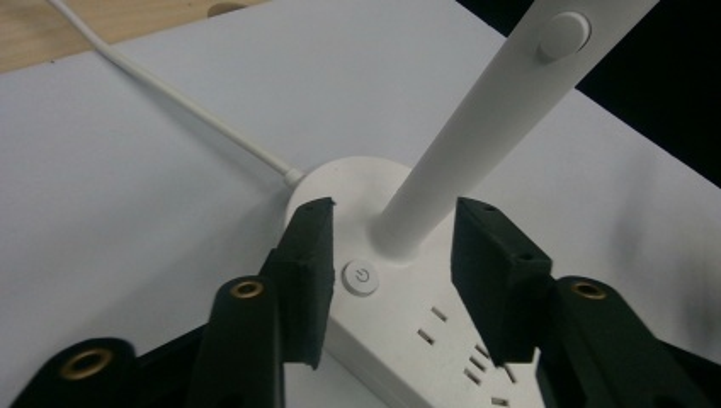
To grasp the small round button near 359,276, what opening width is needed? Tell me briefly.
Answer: About 1.6 cm.
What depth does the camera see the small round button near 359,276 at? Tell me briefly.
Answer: Close to 15.5 cm.
